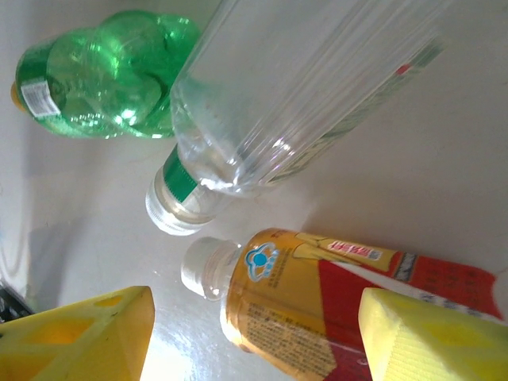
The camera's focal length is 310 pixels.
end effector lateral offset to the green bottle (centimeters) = 8.0 to the left
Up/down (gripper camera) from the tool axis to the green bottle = up
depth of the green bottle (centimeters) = 15.2
